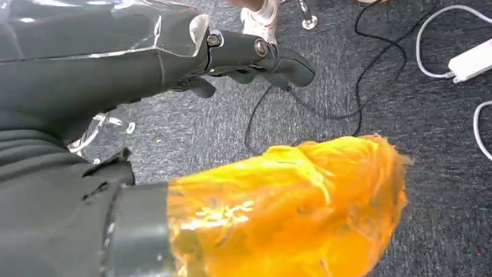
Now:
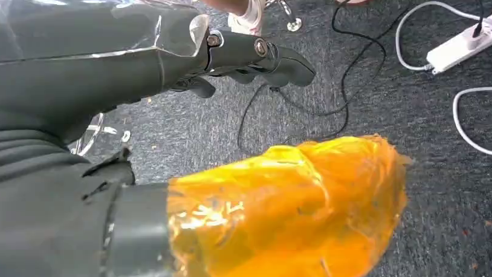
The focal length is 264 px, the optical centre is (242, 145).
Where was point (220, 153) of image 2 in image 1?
[226, 152]
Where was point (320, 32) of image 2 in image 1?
[336, 32]
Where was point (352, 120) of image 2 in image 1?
[365, 126]
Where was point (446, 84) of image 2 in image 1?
[467, 94]
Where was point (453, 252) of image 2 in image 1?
[465, 270]
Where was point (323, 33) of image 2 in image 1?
[339, 33]
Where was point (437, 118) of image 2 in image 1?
[456, 130]
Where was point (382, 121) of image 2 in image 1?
[397, 129]
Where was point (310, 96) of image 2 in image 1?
[323, 98]
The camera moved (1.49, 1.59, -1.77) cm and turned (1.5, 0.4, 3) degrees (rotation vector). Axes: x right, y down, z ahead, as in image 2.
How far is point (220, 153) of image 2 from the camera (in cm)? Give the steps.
Match in image 1: (226, 152)
Lens distortion: small
With the camera's turn undone = (226, 152) rotated by (-1.5, -0.4, -3) degrees = (225, 160)
Disparity in y = 160 - 153 = 7 px, too small to triangulate
Depth ≈ 76.2 cm
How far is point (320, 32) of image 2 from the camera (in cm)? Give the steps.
Match in image 1: (336, 32)
Lens distortion: small
With the camera's turn undone = (336, 32) rotated by (-1.5, -0.4, -3) degrees = (327, 36)
Disparity in x = 327 - 320 = 7 px, too small to triangulate
Depth ≈ 74.2 cm
